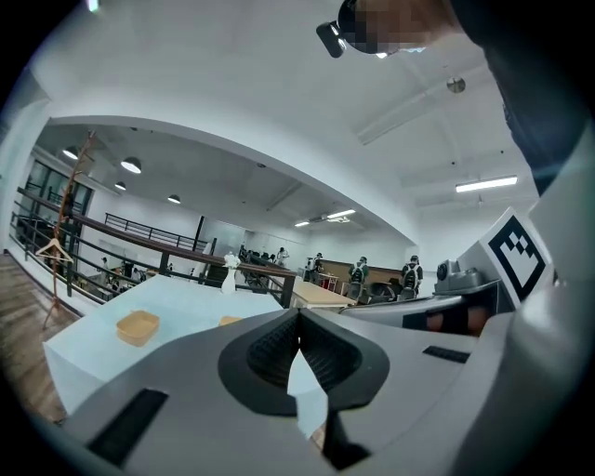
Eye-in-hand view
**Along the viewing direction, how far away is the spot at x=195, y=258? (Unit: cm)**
It's 109.2 centimeters away.

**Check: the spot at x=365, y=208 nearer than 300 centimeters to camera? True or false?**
True.

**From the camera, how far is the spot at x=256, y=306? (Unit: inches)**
Approximately 37.0 inches.

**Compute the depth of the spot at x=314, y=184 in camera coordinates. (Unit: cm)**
Depth: 176.3 centimeters.

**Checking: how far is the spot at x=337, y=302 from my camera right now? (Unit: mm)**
I'd estimate 1589 millimeters.

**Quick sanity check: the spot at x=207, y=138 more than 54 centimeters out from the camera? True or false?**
True.

